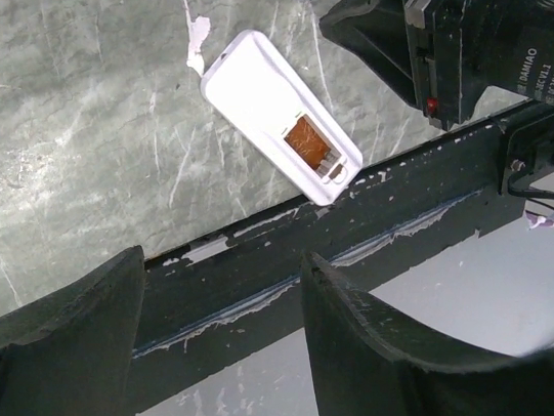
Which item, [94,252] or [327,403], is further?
[94,252]

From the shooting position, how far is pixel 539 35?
0.502 ft

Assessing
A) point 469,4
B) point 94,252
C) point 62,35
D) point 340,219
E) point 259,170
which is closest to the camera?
point 469,4

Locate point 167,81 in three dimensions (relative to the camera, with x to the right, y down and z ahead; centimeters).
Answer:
(-6.2, -7.2, 24.5)

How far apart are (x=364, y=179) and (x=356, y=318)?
10.84 inches

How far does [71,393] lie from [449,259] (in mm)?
431

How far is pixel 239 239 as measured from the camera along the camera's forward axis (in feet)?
1.035

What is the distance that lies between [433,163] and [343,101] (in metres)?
0.120

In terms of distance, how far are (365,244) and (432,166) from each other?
3.48 inches

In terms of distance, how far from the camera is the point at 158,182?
0.267m

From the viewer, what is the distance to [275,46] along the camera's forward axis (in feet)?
0.890

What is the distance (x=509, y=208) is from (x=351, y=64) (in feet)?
0.889

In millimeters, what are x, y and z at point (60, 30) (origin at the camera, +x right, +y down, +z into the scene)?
(-106, -87, 208)

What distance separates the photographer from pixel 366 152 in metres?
0.345

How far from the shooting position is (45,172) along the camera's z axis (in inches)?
9.09

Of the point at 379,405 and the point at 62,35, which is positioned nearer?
the point at 379,405

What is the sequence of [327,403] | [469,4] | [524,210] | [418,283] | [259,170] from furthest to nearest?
[524,210] > [418,283] > [259,170] > [469,4] > [327,403]

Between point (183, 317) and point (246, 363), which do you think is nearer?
point (183, 317)

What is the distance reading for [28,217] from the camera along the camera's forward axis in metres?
0.236

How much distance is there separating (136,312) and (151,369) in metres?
0.208

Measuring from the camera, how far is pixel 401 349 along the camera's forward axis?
7.0 centimetres

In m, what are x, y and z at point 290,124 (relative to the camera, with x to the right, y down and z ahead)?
(0.008, -0.051, 0.273)

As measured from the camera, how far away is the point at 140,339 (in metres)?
0.307
